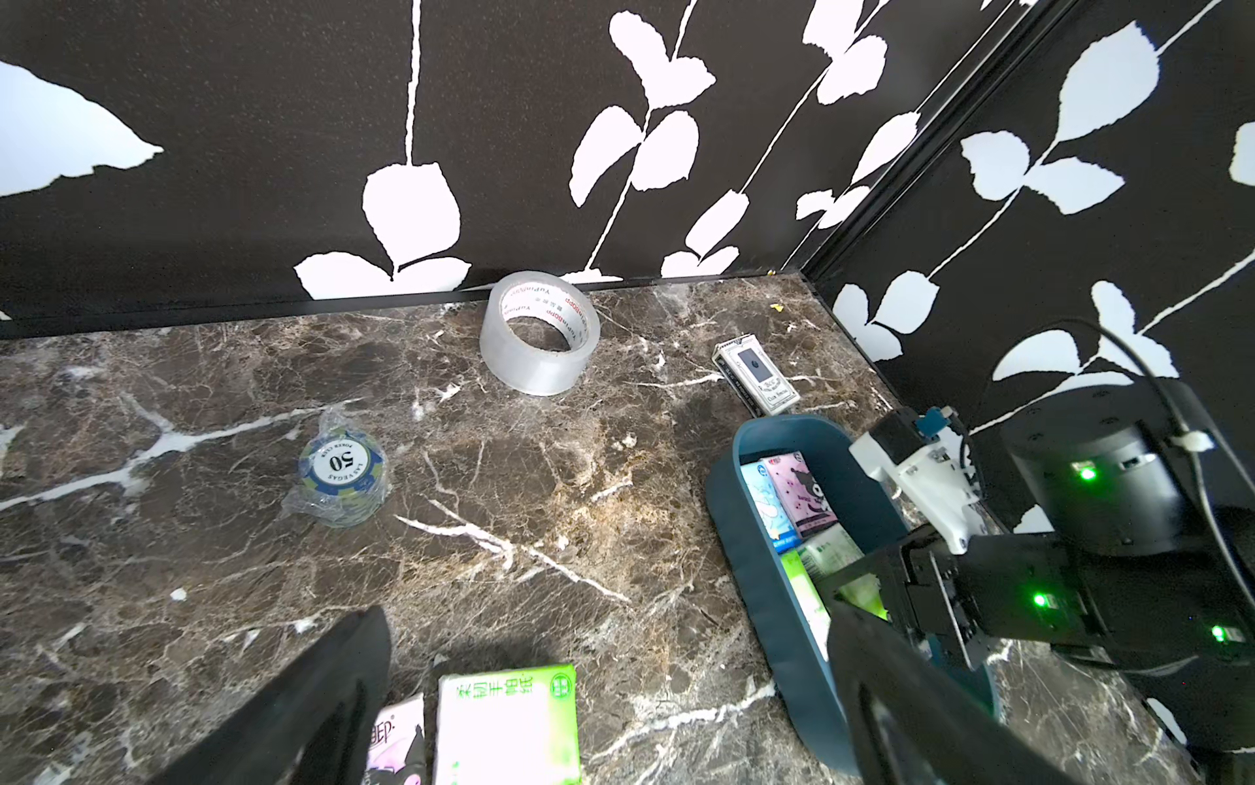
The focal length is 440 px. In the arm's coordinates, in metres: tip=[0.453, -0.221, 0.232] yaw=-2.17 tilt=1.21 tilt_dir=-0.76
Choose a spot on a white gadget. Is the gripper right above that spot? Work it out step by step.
White gadget: pixel (756, 374)
Where the gripper would land: (477, 722)
Gap right in the image ~ 0.249 m
Gap up in the image ~ 0.307 m
Image right, in the arm's axes = (cos(yaw), sin(yaw)) = (cos(-2.17), sin(-2.17)) = (-0.564, -0.826)
Image up, in the arm's axes = (-sin(yaw), cos(yaw)) = (0.826, -0.564)
Move = gap right * image right + gap up * image up = 0.249 * (-0.564, -0.826) + 0.307 * (0.826, -0.564) = (0.113, -0.379) m
Goal = tip + move = (0.453, -0.221) + (0.113, -0.379) = (0.566, -0.600) m
Distance to move = sqrt(0.113**2 + (-0.379)**2) = 0.395 m
Lined up (within 0.02 m)? 0.395 >= 0.02, so no
